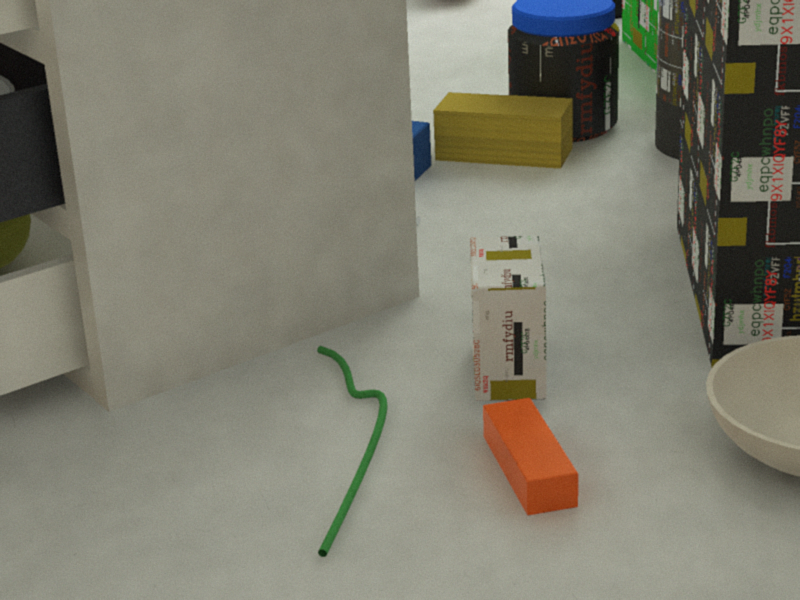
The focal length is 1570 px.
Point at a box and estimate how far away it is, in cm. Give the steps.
Pixel: (508, 318)
Edges: (472, 319), (545, 317)
Size in pixels = √((545 − 472)² + (319 − 317)²) = 73 px
Physical size ≈ 3.7 cm
Depth = focal length × physical size ÷ size in pixels = 1570 × 3.7 ÷ 73 = 79.6 cm
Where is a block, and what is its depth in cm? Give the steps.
Pixel: (530, 456)
Edges: (503, 470), (557, 441)
Size in pixels = √((557 − 503)² + (470 − 441)²) = 61 px
Physical size ≈ 2.9 cm
Depth = focal length × physical size ÷ size in pixels = 1570 × 2.9 ÷ 61 = 74.6 cm
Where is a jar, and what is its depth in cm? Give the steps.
Pixel: (567, 58)
Edges: (508, 70), (618, 70)
Size in pixels = 618 − 508 = 110 px
Physical size ≈ 8.1 cm
Depth = focal length × physical size ÷ size in pixels = 1570 × 8.1 ÷ 110 = 115.6 cm
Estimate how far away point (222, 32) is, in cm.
79.7
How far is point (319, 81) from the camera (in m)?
0.84
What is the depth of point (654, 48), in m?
1.30
